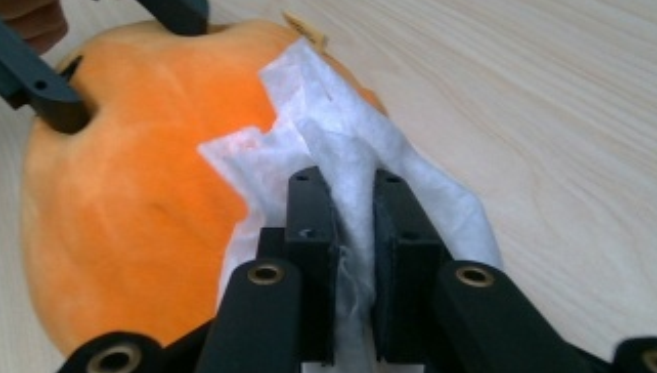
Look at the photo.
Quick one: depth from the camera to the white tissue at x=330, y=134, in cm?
About 10.9 cm
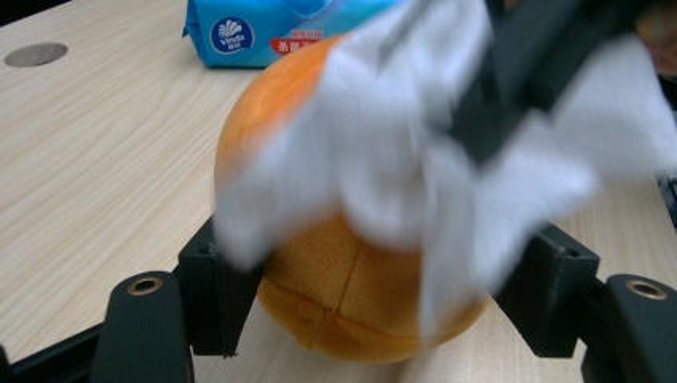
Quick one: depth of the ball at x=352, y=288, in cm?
About 7.9 cm
